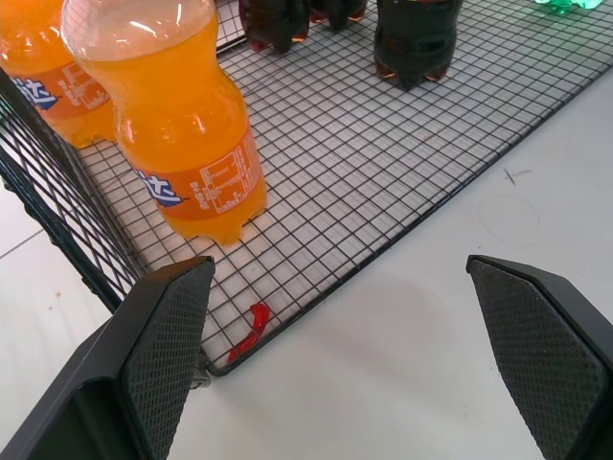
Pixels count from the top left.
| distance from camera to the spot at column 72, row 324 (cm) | 20 |
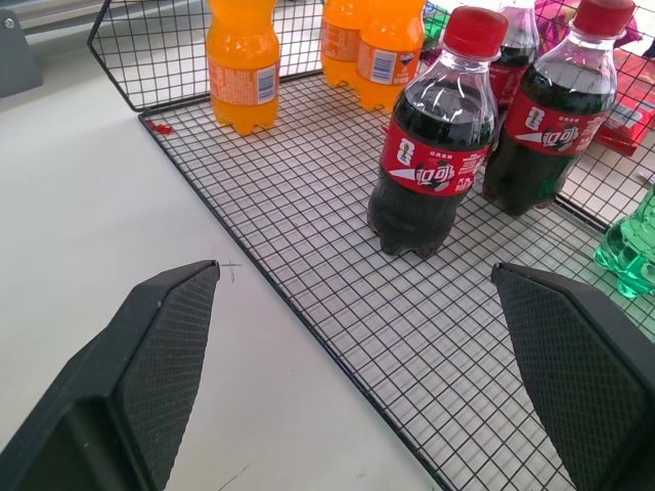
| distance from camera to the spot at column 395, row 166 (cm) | 25 |
